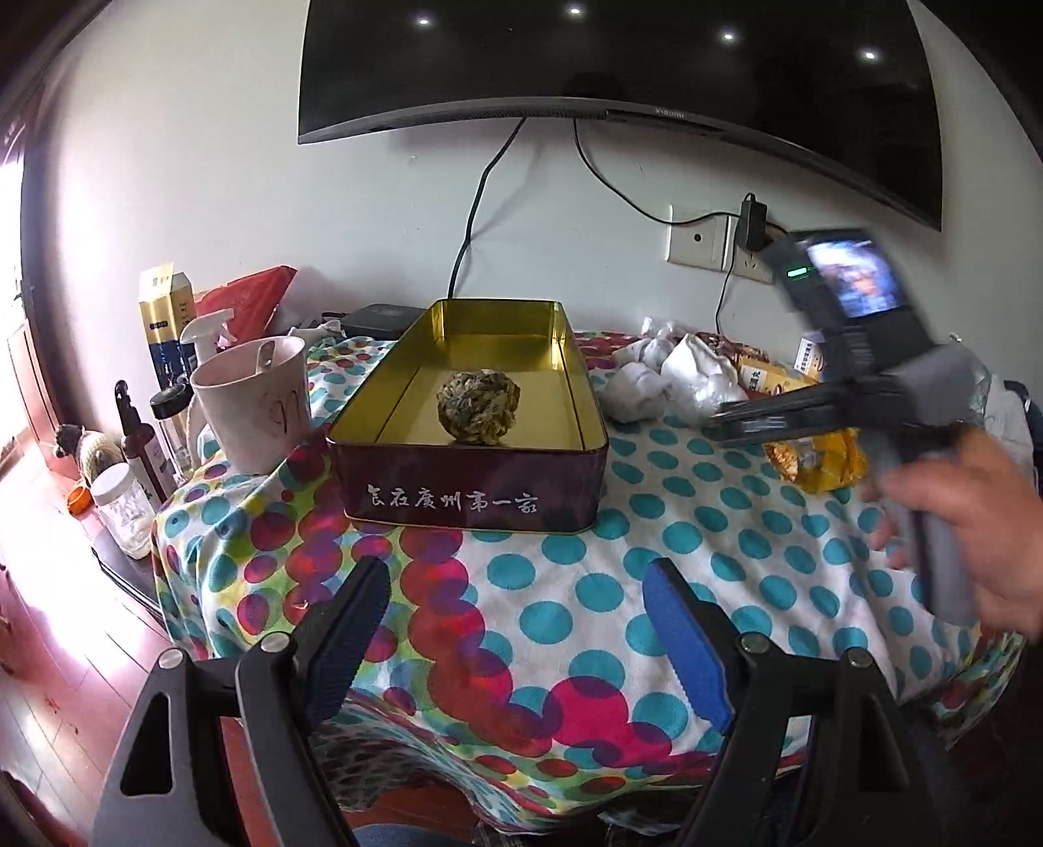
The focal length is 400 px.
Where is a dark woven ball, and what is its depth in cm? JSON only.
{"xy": [478, 408], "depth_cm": 25.7}
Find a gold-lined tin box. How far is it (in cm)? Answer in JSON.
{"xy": [470, 499], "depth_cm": 21.1}
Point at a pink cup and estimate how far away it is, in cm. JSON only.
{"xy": [255, 404], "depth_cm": 22.7}
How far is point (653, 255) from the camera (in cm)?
48.8
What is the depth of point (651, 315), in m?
0.536
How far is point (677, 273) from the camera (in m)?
0.495
